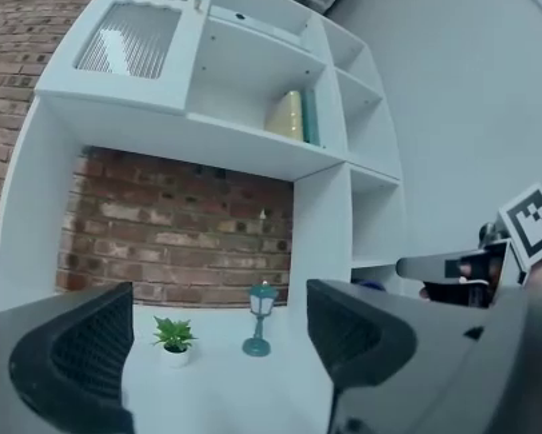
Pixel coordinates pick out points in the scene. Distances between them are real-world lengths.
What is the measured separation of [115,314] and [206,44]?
668 mm

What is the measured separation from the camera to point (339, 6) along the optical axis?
1.065m

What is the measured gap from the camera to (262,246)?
2.458 feet

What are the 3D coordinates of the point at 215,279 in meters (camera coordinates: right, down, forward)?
(-0.178, 0.214, 0.658)

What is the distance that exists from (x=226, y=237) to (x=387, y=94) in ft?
3.402

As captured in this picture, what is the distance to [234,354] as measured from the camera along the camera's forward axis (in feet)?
1.585

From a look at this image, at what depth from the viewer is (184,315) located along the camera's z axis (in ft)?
1.716

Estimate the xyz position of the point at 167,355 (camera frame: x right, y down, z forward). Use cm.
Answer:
(-20.0, 30.5, 36.2)

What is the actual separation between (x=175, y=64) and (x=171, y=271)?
0.576 metres

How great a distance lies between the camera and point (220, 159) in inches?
21.21

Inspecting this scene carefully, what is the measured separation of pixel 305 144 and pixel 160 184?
17.89 inches

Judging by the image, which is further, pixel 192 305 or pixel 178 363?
pixel 192 305

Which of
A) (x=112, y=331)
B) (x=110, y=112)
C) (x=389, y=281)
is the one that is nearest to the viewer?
(x=112, y=331)

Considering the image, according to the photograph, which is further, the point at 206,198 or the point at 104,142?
the point at 206,198

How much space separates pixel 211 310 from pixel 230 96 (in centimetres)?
71.7

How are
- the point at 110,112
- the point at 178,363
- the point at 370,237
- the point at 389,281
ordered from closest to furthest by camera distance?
the point at 110,112
the point at 178,363
the point at 389,281
the point at 370,237

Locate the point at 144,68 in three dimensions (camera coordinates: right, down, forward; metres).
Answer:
(-0.235, -0.285, 0.275)

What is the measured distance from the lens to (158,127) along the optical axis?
35.1cm

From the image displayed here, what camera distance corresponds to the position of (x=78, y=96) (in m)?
0.215

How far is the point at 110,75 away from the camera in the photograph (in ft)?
0.775

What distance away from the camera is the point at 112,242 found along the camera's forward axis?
1.637ft

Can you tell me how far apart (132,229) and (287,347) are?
575mm
